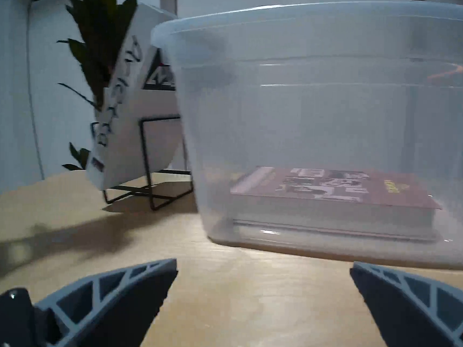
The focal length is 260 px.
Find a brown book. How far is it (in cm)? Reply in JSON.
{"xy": [369, 202], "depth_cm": 25.1}
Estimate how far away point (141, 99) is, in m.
0.344
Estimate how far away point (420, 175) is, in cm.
23.2
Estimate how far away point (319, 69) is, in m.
0.211
